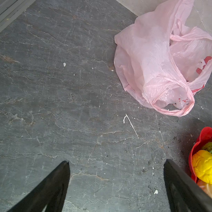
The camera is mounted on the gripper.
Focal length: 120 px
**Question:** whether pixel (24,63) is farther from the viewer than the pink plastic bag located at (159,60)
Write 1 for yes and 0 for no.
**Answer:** 1

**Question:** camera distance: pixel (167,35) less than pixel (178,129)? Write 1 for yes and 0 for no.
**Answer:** 1

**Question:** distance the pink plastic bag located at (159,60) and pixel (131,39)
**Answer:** 0.079m.

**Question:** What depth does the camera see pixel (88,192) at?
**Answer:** 0.257m.

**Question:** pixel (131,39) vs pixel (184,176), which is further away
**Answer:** Pixel (131,39).

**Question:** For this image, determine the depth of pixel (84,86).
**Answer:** 0.315m.

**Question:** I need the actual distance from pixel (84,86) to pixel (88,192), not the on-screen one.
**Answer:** 0.224m.

